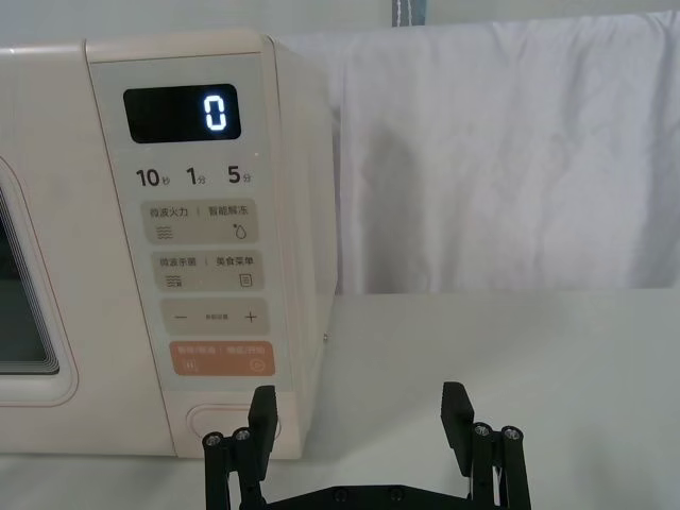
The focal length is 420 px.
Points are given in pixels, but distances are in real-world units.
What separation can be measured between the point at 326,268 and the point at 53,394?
217 millimetres

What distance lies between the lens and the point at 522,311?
0.445 m

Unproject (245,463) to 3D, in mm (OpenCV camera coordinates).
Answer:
(-32, 72, 145)

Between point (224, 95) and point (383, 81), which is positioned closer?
point (224, 95)

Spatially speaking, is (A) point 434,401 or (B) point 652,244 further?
(B) point 652,244

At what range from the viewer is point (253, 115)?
0.614 ft

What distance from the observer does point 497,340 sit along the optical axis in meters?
0.395

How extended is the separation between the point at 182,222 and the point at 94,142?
0.054 meters

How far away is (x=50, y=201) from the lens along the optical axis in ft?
0.681

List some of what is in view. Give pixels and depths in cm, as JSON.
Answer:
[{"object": "wide cream button", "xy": [218, 422], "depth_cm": 24.9}]

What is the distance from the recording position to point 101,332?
232 mm

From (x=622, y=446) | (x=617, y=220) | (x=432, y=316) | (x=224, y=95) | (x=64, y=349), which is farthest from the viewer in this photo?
(x=617, y=220)

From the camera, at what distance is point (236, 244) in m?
0.209

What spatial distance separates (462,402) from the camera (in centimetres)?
15.7

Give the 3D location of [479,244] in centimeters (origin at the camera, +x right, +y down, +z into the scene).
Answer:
(18.6, -1.6, 55.3)

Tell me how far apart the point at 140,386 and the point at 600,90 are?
21.70 inches

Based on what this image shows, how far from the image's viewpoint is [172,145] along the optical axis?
0.634ft

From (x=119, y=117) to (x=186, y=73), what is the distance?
0.038m
